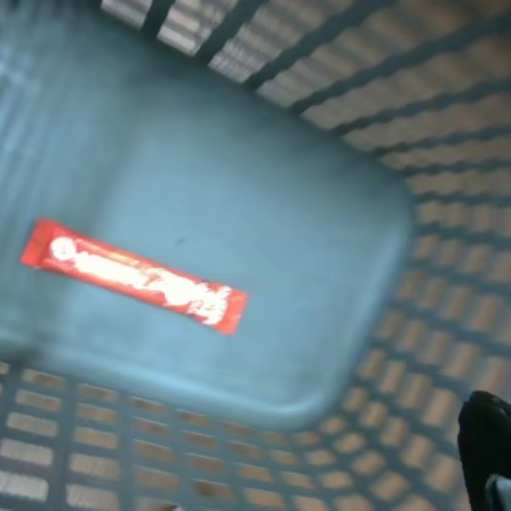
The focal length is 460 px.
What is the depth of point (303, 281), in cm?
35.4
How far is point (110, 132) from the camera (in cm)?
30.2
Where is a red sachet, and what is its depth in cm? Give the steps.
Location: (64, 253)
Endpoints: (30, 239), (242, 313)
Span in pixels = √((242 − 30)² + (313 − 239)²) = 225 px
Actual span ≈ 15.6 cm
Depth = focal length × actual span / span in pixels = 460 × 15.6 / 225 = 31.9 cm
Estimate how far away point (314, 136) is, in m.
0.329
